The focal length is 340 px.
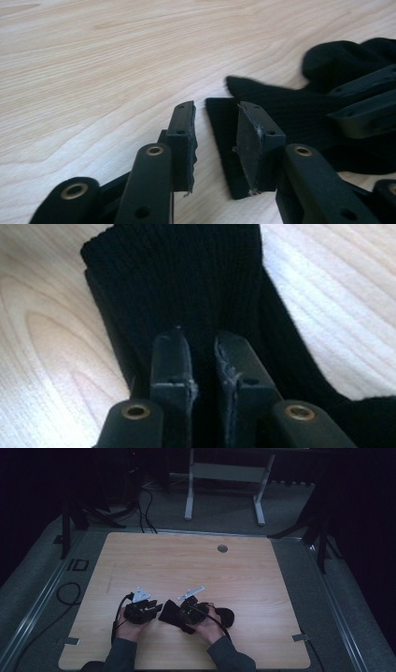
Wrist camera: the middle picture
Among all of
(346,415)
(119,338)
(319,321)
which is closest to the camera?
(346,415)

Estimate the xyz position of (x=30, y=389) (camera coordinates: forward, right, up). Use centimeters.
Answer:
(14.4, -7.4, -2.3)

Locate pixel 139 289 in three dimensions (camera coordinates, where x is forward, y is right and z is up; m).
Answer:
(0.109, -0.019, 0.015)

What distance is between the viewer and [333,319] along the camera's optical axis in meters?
0.147

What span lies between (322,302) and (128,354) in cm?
8.5

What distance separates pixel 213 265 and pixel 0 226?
132 mm

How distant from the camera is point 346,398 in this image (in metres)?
0.126

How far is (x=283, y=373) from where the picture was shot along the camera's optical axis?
10.9cm

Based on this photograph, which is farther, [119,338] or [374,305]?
[374,305]

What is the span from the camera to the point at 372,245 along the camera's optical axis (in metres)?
0.157

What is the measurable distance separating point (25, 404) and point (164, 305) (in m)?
0.082

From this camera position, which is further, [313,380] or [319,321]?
[319,321]

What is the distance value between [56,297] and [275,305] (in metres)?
0.100

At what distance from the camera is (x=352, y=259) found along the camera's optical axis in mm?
155

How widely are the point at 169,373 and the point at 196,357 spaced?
0.022m

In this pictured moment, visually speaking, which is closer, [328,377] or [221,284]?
[221,284]

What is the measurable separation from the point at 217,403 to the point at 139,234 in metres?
0.057

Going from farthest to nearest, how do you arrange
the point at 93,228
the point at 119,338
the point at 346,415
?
the point at 93,228
the point at 119,338
the point at 346,415

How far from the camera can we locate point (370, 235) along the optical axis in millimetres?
158

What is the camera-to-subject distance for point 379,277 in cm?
15.1

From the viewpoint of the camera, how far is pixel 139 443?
6.1 cm

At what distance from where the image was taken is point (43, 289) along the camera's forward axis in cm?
16.0

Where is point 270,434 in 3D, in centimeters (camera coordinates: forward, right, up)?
(6.9, 1.4, -2.0)
